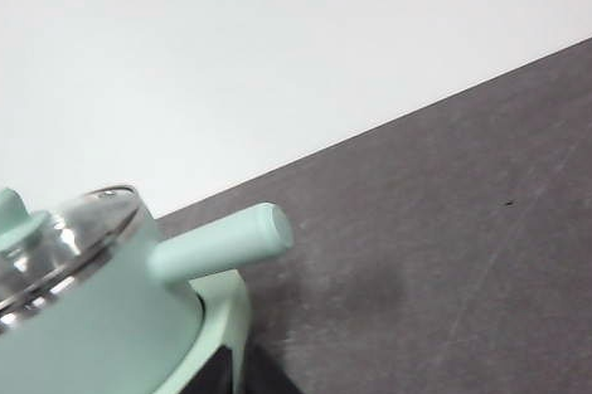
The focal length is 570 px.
Quick one: lateral offset from the jaws to the mint-green steamer pot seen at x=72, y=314 (centimetres)?
left: 8.8 centimetres
From the jaws, how far left or right is the lid (centimetres)?
left: 12.0 centimetres
How far does the TCP still need to travel forward to reach the level of the mint-green steamer pot (centimetres)?
16.2 centimetres
Distance the end effector must still advance to draw level with the lid (centimetres)?
19.9 centimetres
